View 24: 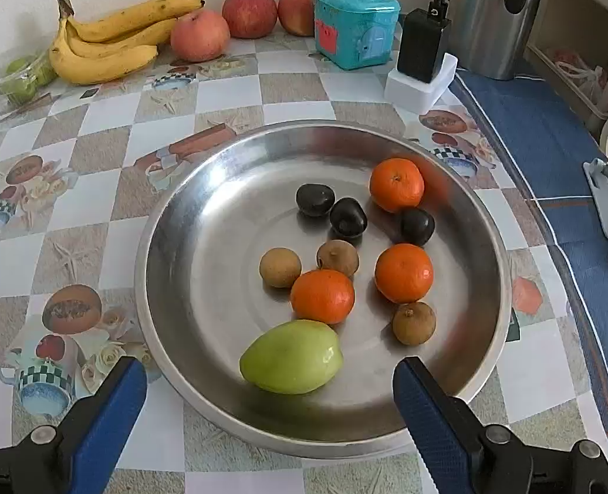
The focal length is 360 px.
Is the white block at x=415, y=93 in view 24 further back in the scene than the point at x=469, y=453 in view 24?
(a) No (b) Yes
b
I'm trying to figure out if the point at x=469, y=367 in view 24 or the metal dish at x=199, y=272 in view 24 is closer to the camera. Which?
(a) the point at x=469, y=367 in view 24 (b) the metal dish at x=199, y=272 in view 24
a
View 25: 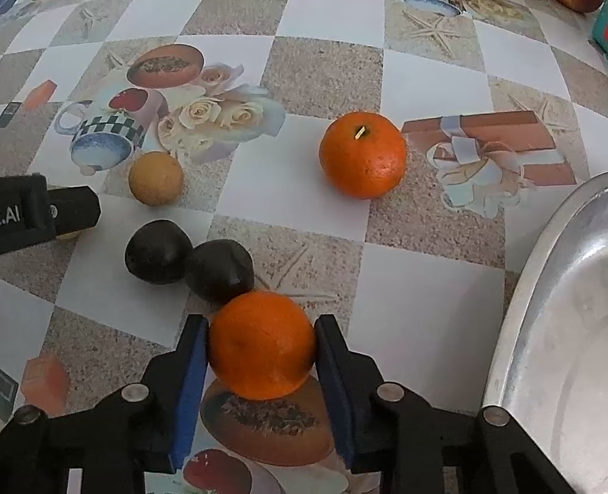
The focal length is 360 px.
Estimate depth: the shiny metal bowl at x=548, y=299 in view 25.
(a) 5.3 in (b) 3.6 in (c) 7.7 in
a
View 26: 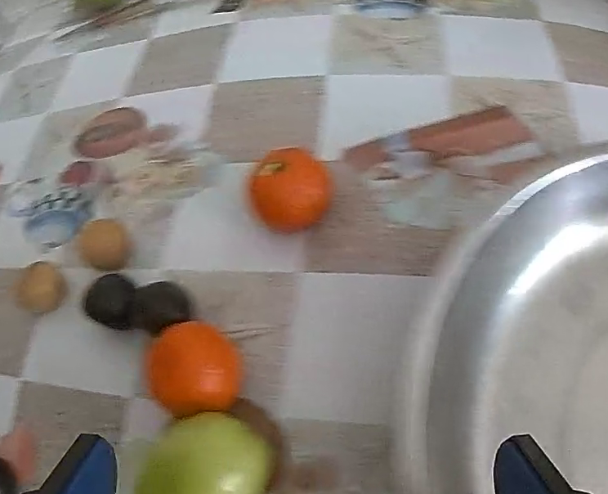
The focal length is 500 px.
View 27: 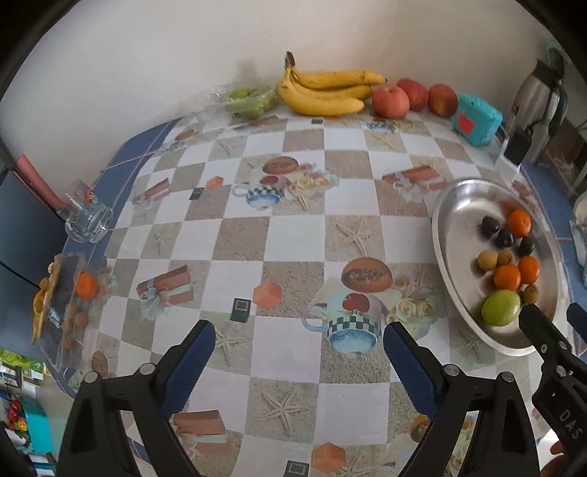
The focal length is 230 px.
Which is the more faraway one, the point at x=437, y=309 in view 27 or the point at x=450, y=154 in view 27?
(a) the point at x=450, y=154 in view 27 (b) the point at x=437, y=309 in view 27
a
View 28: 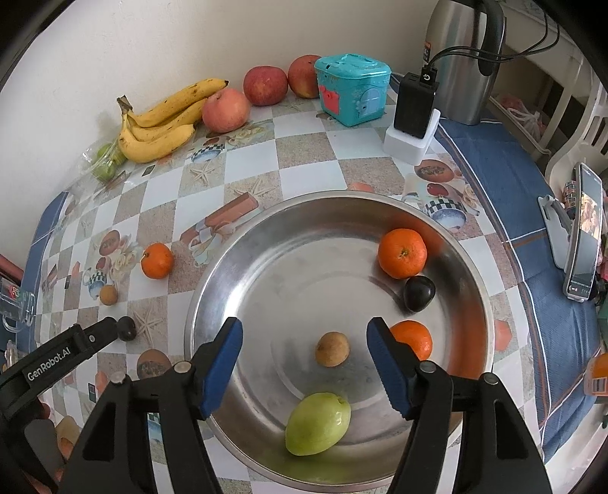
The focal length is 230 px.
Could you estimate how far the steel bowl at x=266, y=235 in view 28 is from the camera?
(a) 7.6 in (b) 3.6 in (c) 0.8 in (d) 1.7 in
a
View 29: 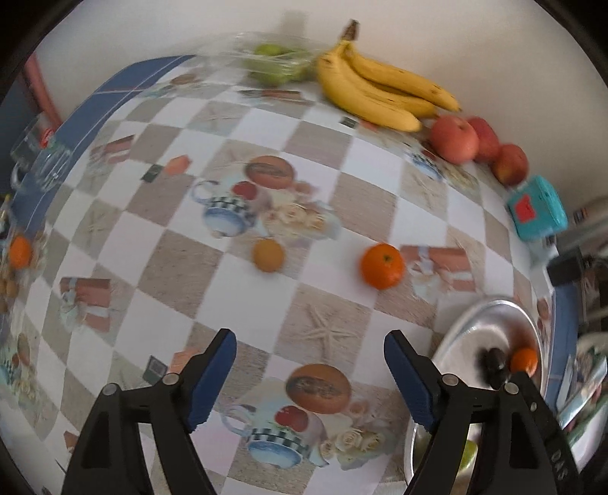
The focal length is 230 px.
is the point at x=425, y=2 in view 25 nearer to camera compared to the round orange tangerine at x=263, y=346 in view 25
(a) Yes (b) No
b
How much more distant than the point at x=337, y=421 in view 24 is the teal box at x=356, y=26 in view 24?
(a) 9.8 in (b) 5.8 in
b
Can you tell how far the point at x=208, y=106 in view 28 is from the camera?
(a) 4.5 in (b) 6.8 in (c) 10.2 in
c
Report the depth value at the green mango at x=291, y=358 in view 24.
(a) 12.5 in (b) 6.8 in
b
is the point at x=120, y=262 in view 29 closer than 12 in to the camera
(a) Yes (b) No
a
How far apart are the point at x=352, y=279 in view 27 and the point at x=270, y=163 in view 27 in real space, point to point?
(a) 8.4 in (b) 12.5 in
a
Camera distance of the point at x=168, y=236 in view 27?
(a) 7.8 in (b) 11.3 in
b
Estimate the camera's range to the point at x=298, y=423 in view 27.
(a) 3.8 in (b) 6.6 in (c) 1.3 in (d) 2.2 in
b
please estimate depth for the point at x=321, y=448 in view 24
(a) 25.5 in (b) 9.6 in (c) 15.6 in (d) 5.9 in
d
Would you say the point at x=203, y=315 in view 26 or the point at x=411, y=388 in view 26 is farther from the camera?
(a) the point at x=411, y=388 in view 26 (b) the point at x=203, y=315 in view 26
b
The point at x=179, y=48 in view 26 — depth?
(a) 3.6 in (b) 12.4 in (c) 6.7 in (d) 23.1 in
b
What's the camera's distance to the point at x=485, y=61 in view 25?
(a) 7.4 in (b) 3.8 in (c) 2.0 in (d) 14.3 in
a
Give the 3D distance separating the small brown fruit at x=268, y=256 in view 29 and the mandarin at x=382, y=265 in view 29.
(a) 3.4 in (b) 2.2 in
a
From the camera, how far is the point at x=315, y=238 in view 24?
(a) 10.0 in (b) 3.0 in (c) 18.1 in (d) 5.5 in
a
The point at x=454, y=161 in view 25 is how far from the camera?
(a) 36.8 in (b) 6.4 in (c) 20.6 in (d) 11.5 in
b
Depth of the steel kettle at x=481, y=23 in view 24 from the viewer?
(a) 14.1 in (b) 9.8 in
a
